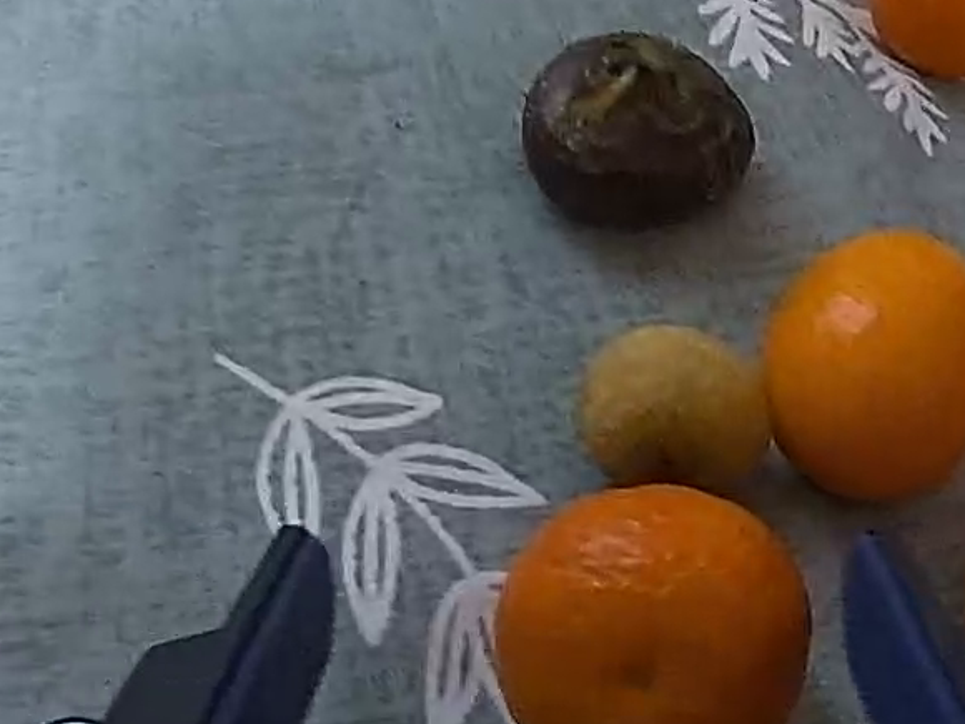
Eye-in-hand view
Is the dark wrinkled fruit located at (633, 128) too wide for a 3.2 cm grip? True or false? true
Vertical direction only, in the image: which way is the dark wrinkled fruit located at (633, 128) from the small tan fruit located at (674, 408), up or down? up
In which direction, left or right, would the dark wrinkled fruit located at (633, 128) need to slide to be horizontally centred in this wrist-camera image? left
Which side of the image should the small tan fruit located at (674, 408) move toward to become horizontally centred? left
